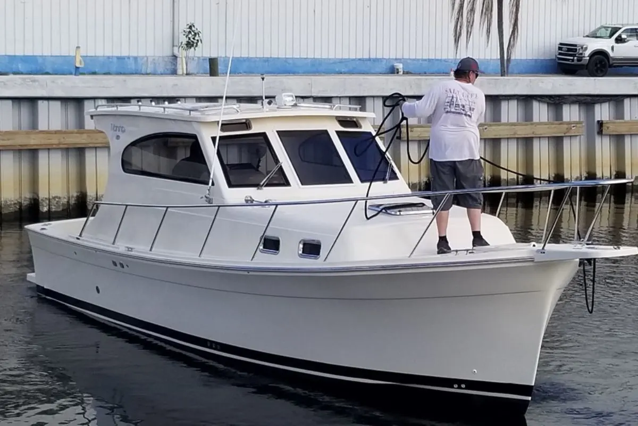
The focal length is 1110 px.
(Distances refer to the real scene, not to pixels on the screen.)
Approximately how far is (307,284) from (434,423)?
149 centimetres

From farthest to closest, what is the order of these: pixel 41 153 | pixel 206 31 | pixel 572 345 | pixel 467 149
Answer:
pixel 206 31, pixel 41 153, pixel 572 345, pixel 467 149

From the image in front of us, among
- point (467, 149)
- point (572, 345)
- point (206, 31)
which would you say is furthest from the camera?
point (206, 31)

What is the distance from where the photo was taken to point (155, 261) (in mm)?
10172

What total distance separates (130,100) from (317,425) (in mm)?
11311

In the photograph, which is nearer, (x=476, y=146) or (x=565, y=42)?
(x=476, y=146)

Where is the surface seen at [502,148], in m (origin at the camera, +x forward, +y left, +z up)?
(21.56, -3.57, 1.26)

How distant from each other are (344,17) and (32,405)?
62.5 ft

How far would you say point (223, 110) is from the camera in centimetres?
1033

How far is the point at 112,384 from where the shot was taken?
973 centimetres

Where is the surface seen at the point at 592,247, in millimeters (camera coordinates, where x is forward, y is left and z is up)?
(7934, -1962, -250)

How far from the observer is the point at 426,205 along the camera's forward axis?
962 centimetres

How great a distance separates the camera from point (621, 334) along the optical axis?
36.7 feet

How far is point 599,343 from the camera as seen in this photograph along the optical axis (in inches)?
428

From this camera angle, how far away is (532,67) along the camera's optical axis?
1175 inches

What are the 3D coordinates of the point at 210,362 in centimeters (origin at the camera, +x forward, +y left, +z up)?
(1017, 99, -137)

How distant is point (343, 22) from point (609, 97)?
7.12m

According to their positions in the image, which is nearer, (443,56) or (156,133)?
(156,133)

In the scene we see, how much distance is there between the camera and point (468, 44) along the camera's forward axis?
2800cm

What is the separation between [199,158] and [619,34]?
68.8 feet

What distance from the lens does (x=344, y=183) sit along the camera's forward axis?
33.7 ft

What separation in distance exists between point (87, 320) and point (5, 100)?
7.33m

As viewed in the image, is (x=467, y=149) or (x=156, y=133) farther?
(x=156, y=133)
